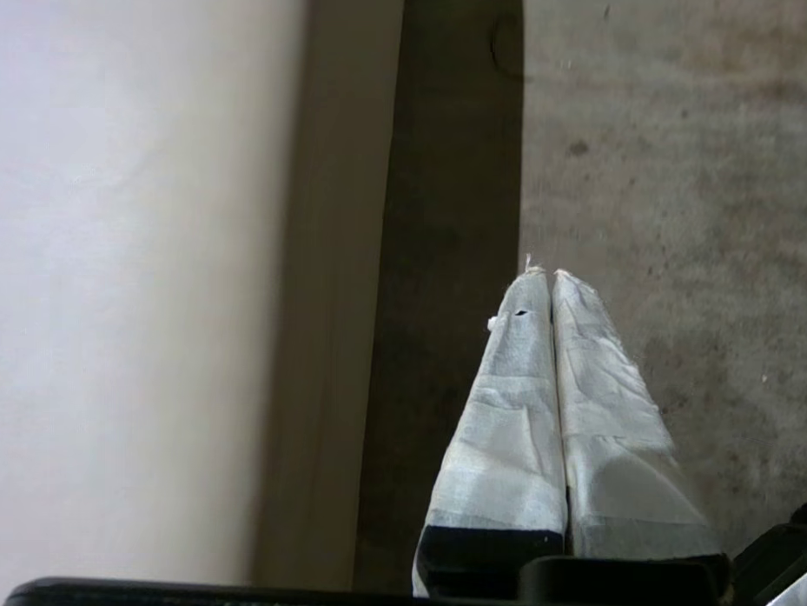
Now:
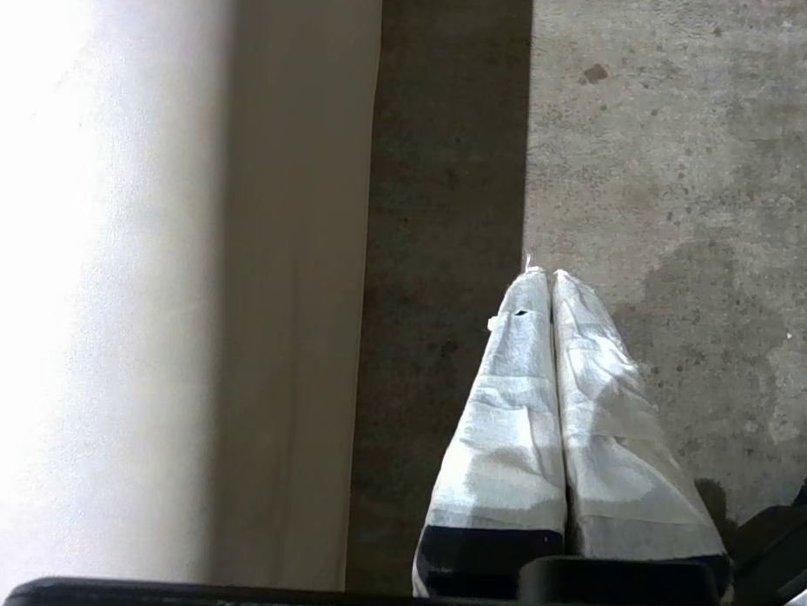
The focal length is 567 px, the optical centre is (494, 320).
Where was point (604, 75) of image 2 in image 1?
[586, 149]
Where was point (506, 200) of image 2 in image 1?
[502, 257]
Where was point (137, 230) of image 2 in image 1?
[223, 234]
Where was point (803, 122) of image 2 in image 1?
[764, 188]
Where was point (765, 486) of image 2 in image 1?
[752, 523]
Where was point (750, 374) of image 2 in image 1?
[730, 415]
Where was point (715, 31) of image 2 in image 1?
[682, 114]
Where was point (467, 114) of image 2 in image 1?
[466, 183]
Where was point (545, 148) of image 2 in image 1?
[535, 211]
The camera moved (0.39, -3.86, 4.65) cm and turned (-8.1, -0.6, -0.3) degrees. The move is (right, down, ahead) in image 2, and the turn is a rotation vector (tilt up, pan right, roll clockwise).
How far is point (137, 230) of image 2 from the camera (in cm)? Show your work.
Match in image 1: (223, 234)
Lens distortion: small
Corrected for the turn = (223, 234) rotated by (8.1, 0.6, 0.3) degrees = (222, 149)
Disparity in x = 222 − 137 = 85 px
Pixels from centre = 222 − 494 = -272 px
Depth = (focal length × move right − pixels from centre × move ahead) / disparity = (567 × 0.39 − (-272) × 4.65) / 85 = (221.13 − (-1264.8)) / 85 = 1485.93 / 85 = 17.5 cm
